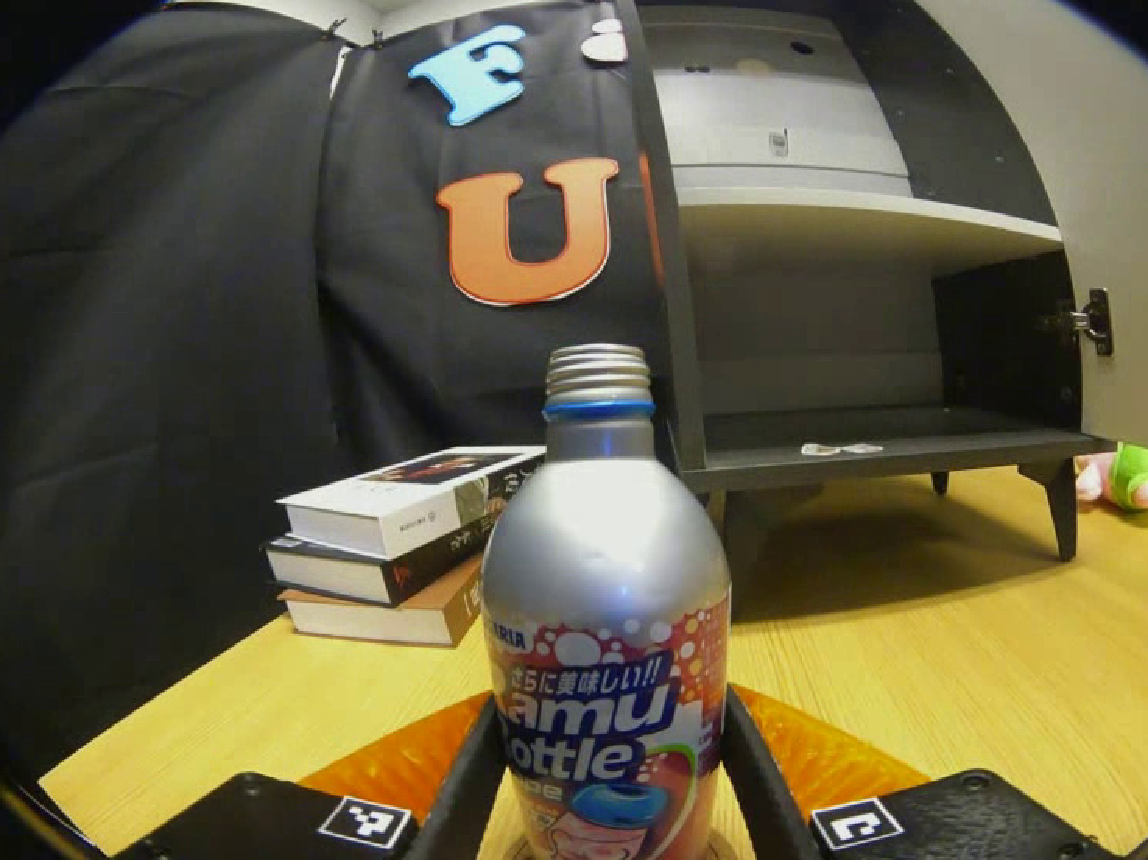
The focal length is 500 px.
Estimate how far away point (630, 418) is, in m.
0.106
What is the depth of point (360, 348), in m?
0.736
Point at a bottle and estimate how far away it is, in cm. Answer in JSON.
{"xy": [602, 569], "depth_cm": 9.1}
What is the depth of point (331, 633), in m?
0.336
